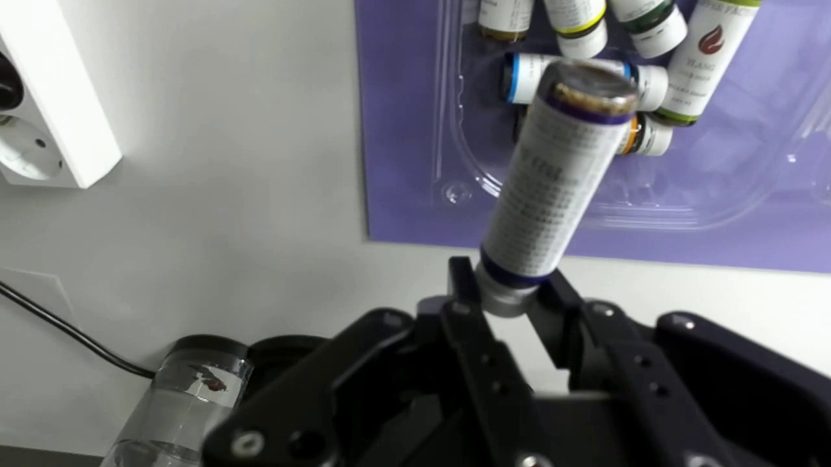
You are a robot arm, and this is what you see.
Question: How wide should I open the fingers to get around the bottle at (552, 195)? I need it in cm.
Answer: 2.3 cm

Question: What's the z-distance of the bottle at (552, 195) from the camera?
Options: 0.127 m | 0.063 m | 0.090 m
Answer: 0.127 m

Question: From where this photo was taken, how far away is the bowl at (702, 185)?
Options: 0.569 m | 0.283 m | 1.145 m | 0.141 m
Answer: 0.283 m

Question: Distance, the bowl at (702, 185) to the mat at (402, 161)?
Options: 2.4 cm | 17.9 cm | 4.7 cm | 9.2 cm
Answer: 17.9 cm

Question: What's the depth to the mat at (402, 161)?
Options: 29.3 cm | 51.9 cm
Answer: 29.3 cm

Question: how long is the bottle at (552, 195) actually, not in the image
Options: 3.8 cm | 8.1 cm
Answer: 8.1 cm

